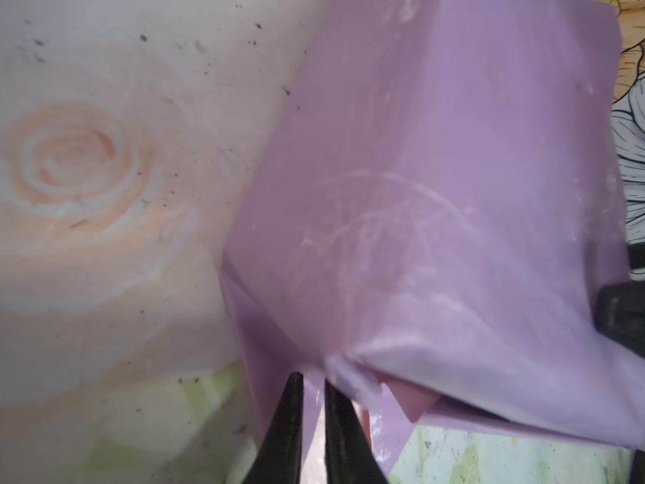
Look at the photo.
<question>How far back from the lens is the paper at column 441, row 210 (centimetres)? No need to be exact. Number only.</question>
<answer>6</answer>
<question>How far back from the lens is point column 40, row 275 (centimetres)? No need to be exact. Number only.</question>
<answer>7</answer>
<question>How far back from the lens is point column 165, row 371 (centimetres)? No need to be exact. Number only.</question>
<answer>9</answer>
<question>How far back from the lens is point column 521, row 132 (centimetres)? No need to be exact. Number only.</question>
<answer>8</answer>
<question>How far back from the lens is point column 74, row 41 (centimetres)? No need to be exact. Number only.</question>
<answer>8</answer>
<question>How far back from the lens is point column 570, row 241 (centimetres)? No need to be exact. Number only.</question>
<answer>9</answer>
